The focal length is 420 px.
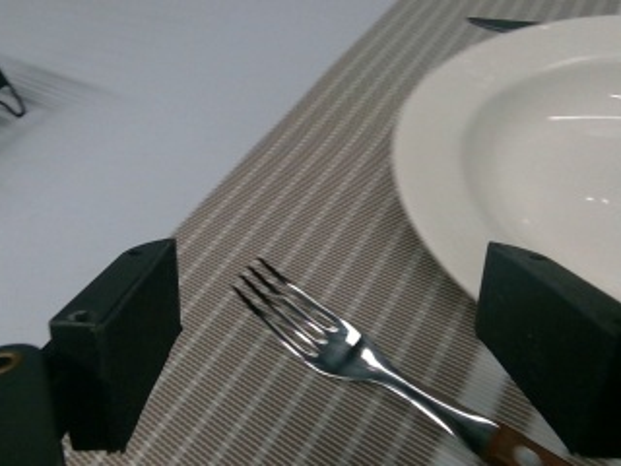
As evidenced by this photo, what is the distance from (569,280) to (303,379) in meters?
0.107

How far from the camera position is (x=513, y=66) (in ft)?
0.726

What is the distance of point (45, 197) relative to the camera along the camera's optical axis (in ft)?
0.800

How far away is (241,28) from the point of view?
348mm

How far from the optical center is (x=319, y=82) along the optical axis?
28.7 centimetres

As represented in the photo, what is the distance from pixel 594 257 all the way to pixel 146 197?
22.0cm

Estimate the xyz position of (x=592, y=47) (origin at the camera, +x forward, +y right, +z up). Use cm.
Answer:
(22.3, 14.4, 9.5)

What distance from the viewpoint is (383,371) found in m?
0.160

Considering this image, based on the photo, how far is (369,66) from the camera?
293 mm

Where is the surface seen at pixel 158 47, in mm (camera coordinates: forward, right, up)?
(344, -128, 155)

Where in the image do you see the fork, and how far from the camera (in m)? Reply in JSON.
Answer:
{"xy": [342, 348], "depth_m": 0.167}

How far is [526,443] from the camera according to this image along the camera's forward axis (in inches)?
5.24

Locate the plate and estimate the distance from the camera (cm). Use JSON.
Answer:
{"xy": [575, 146], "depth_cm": 21.8}

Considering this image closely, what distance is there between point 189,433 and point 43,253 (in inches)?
5.18

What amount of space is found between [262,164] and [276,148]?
14mm

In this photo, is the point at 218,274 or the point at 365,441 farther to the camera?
the point at 218,274

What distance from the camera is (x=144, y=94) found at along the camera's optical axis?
0.993 ft

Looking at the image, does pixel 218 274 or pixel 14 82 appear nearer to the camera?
pixel 218 274

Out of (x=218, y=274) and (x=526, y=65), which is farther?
(x=526, y=65)
